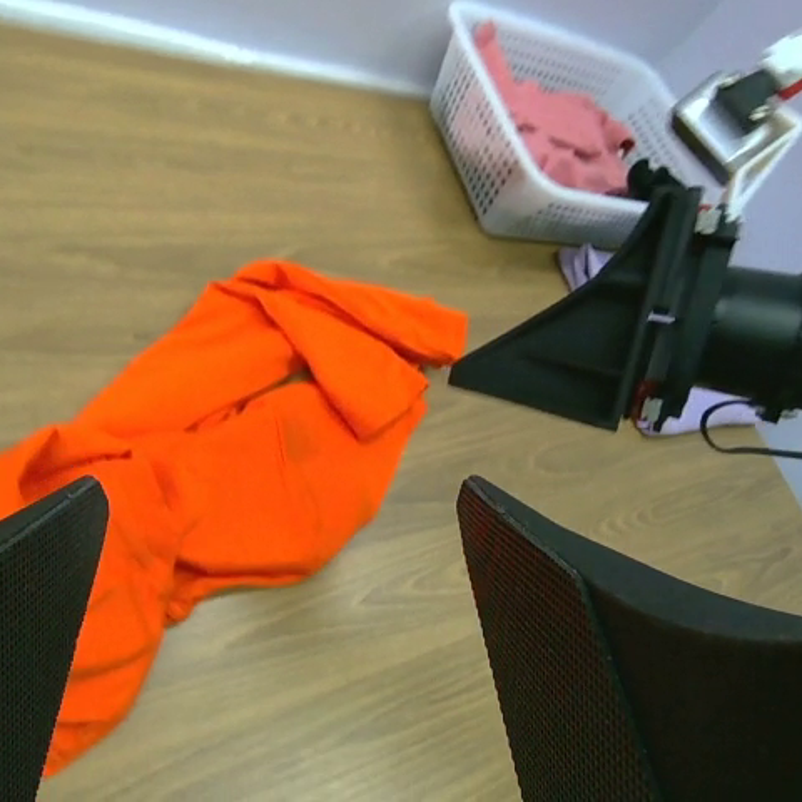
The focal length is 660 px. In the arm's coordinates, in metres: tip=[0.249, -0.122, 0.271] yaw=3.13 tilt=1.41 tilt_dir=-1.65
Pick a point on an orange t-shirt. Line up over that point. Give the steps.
Orange t-shirt: pixel (251, 435)
Where the gripper would land: (109, 645)
Gap right in the picture ≈ 0.069 m
Gap up in the picture ≈ 0.132 m
Picture right, in the arm's axes = (cos(yaw), sin(yaw)) = (cos(3.13), sin(3.13)) = (-1.000, 0.012)
Picture up, in the arm's axes = (-sin(yaw), cos(yaw)) = (-0.012, -1.000)
Move = gap right × picture right + gap up × picture up = 0.069 × (-1.000, 0.012) + 0.132 × (-0.012, -1.000) = (-0.071, -0.131) m
Target = tip + move = (0.249, -0.122) + (-0.071, -0.131) = (0.178, -0.253) m
Distance to move = √((-0.071)² + (-0.131)²) = 0.149 m
Lined up already (within 0.02 m)? 0.149 ≥ 0.02, so no
